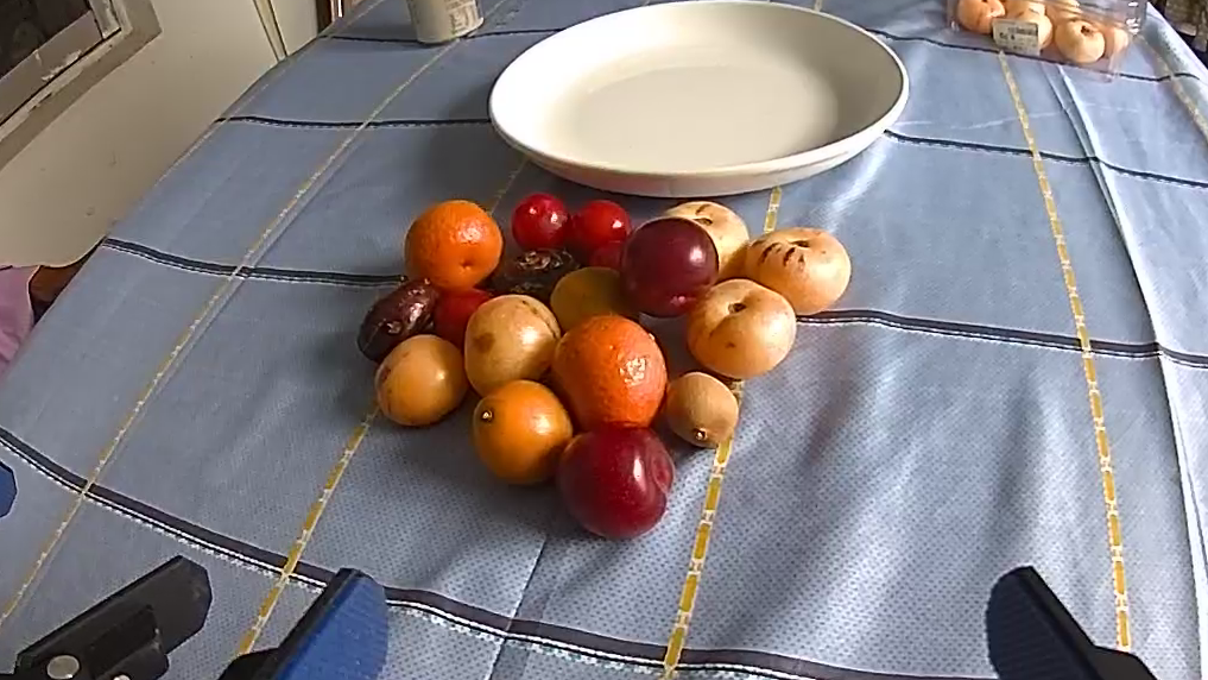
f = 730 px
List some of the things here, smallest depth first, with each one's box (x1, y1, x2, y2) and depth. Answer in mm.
red cherry: [556, 426, 673, 539]; 240 mm
orange citrus fruit: [472, 379, 573, 485]; 255 mm
orange citrus fruit: [552, 314, 668, 430]; 263 mm
yellow round pear: [464, 294, 561, 396]; 278 mm
red cherry: [621, 218, 720, 317]; 282 mm
yellow round pear: [375, 334, 467, 427]; 286 mm
yellow round pear: [742, 227, 852, 314]; 304 mm
brown dried date: [358, 279, 438, 363]; 306 mm
red cherry: [432, 289, 495, 350]; 309 mm
yellow round pear: [664, 201, 750, 279]; 322 mm
orange citrus fruit: [404, 200, 502, 290]; 324 mm
brown dried date: [485, 250, 580, 303]; 328 mm
red cherry: [511, 193, 570, 251]; 345 mm
red cherry: [567, 200, 632, 258]; 345 mm

